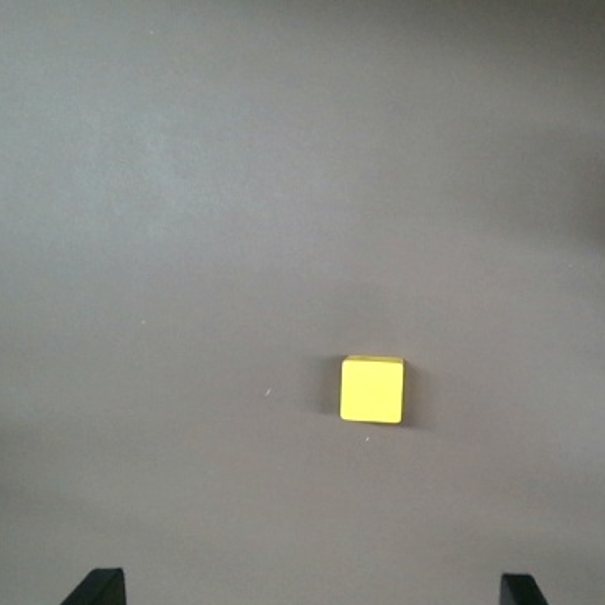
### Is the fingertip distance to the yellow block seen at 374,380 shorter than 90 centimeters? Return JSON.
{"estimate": true}

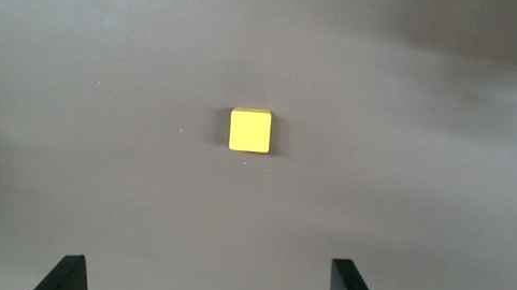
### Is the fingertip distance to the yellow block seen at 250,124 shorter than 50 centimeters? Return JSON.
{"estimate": true}

